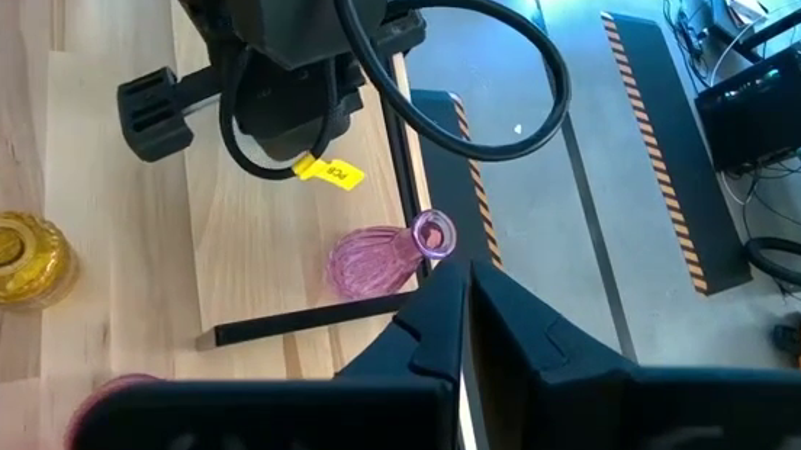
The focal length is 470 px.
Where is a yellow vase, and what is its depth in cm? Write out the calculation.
Location: (9, 251)
Endpoints: (11, 212), (11, 307)
Size in the image = 307 - 212 = 95 px
Physical size ≈ 6.1 cm
Distance from the camera = focal length × physical size / size in the image = 470 × 6.1 / 95 = 30.2 cm
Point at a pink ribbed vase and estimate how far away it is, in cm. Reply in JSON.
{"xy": [376, 256], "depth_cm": 36.8}
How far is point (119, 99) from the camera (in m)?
0.269
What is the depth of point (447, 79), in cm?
180.5
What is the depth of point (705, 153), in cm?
245.8
